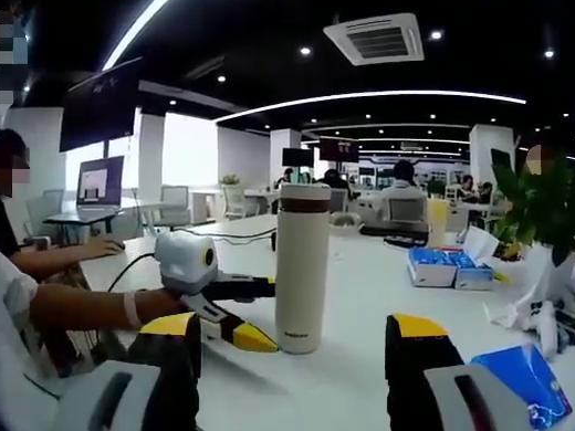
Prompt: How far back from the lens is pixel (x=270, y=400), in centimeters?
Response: 19.7 centimeters.

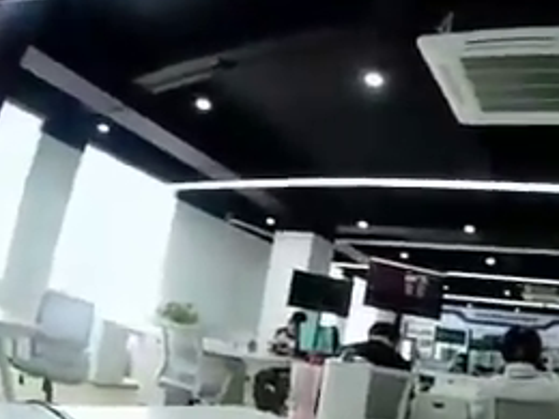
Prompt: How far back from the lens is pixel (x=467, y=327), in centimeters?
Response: 512.4 centimeters.

